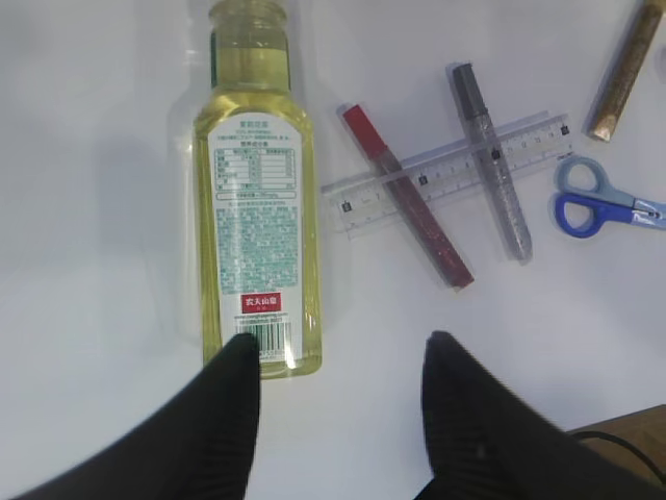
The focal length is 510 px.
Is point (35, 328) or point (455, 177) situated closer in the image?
point (35, 328)

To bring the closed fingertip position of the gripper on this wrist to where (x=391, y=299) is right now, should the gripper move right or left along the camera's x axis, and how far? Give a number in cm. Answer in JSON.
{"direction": "right", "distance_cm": 3.4}

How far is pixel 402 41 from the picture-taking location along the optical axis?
32.2 cm

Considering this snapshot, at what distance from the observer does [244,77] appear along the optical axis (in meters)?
0.257

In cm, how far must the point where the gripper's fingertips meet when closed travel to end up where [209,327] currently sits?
13.9

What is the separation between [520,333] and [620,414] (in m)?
0.092

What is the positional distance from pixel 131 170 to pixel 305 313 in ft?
0.433

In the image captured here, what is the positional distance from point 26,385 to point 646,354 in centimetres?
38.6

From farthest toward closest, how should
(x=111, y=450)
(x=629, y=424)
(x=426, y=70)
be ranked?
(x=629, y=424), (x=426, y=70), (x=111, y=450)

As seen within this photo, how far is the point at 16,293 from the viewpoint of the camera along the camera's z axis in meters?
0.279

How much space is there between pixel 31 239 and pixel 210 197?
11.5 centimetres

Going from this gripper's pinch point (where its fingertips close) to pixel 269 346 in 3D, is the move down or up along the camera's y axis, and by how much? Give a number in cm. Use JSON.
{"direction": "down", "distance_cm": 2.2}

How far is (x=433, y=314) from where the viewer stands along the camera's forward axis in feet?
1.059

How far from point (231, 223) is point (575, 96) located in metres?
0.250

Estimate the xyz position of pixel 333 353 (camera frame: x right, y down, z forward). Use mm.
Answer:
(0, 73, 310)

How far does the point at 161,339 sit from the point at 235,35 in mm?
170

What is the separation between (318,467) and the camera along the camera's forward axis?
12.10 inches

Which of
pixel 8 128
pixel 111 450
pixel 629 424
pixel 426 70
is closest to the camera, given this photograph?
pixel 111 450

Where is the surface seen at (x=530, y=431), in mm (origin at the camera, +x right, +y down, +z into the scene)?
(30, 30, 78)

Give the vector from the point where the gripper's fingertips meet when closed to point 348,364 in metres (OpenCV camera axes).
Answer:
(0.006, 0.048, 0.191)

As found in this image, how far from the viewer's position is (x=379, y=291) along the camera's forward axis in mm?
316

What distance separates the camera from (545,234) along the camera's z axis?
33.8 cm

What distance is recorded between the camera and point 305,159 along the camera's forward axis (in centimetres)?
25.2

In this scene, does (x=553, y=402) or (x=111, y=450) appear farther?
(x=553, y=402)

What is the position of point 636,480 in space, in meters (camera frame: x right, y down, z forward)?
(0.039, 0.032, 0.066)

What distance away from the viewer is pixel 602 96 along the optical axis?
34.8 cm

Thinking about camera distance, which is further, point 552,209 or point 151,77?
point 552,209
